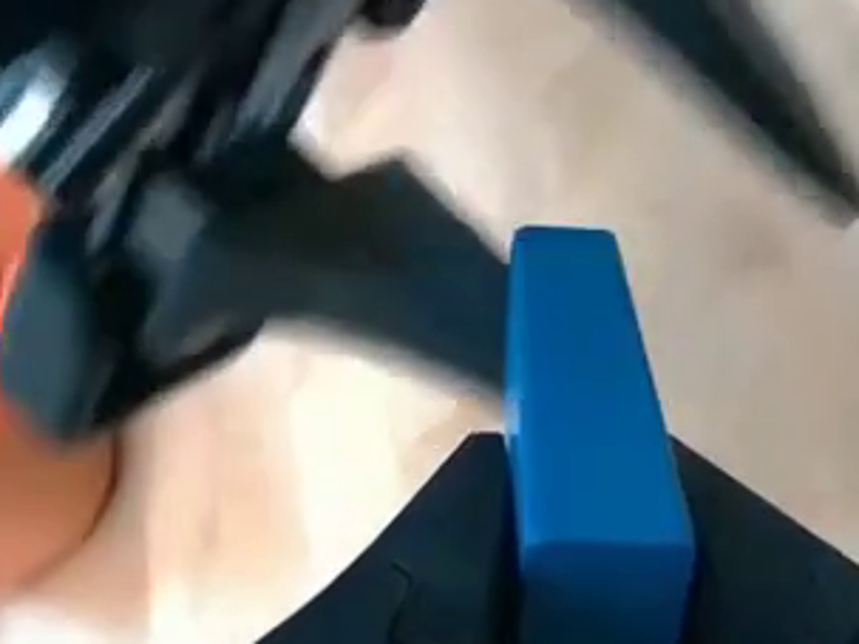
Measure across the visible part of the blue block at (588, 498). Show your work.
Physical size ≈ 1.4 cm
Endpoints: (513, 500), (680, 497)
Size in pixels = √((680 - 513)² + (500 - 497)²) = 167 px
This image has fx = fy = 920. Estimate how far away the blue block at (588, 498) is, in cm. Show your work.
Depth = focal length · physical size / size in pixels = 920 · 1.4 / 167 = 7.7 cm
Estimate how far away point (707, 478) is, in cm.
9.2
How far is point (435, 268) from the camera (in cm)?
13.9
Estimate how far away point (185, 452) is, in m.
0.383
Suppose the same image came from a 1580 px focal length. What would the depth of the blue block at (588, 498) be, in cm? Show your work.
Depth = focal length · physical size / size in pixels = 1580 · 1.4 / 167 = 13.2 cm
